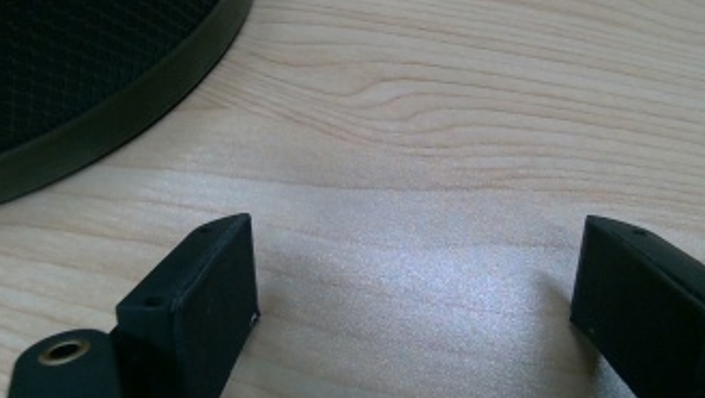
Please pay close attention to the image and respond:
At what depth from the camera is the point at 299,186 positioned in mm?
123

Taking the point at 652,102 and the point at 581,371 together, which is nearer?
the point at 581,371

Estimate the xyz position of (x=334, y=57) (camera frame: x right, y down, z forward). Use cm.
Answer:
(-0.5, -4.4, 14.7)

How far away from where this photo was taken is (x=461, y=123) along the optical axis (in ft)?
0.430

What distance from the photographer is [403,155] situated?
0.126 m

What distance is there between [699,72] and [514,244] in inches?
3.44

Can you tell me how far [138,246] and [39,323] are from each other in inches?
1.03

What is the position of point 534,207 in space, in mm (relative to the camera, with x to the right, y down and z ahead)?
(46, 2, 117)

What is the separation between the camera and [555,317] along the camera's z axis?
0.334 ft

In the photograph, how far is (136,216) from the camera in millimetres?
120

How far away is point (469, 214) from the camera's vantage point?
11.6 cm

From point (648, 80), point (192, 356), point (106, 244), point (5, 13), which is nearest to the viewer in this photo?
point (192, 356)

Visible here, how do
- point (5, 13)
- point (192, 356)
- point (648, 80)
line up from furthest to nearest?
point (648, 80) > point (5, 13) > point (192, 356)

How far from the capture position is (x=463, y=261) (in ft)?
0.360

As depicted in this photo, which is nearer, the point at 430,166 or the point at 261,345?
the point at 261,345

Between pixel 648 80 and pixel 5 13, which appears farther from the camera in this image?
pixel 648 80

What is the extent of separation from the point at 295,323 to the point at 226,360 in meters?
0.029

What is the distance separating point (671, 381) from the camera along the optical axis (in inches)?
2.52

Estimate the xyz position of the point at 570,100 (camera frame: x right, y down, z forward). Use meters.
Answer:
(0.064, -0.029, 0.134)

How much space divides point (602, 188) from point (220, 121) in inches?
4.15

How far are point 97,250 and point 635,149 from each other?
142 millimetres

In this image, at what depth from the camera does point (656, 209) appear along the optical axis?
115 mm

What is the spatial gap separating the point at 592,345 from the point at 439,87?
0.081 meters
